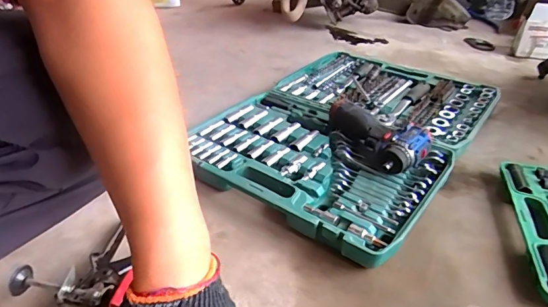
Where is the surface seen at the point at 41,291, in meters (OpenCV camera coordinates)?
(-0.304, 0.181, 0.522)

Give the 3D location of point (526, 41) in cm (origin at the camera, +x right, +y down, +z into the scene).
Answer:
(80.3, -35.8, 126.8)

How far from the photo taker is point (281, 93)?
940 millimetres

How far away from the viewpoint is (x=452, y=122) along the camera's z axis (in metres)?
0.84

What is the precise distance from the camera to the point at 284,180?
0.67 metres

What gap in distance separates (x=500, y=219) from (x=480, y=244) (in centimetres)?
6.8

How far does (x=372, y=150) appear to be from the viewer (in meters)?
0.74

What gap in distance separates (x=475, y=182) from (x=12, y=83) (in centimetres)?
71.1

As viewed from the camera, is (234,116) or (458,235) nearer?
(458,235)

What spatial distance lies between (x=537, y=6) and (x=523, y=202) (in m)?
0.83

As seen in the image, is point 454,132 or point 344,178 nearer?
point 344,178

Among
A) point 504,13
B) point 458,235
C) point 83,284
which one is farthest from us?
point 504,13

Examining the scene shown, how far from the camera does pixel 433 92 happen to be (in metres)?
0.94

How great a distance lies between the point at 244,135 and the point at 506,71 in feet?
2.90

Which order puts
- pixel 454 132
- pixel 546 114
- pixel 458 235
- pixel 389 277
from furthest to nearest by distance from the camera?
pixel 546 114, pixel 454 132, pixel 458 235, pixel 389 277

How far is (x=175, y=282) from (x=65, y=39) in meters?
0.18

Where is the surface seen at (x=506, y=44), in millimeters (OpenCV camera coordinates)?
(812, -382, 1396)

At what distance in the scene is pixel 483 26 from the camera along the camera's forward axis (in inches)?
61.06

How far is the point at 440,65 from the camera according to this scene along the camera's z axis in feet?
4.03

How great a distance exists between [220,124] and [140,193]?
1.951 feet

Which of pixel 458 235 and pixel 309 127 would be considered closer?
pixel 458 235

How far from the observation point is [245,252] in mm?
589

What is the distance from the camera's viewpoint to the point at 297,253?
0.59m
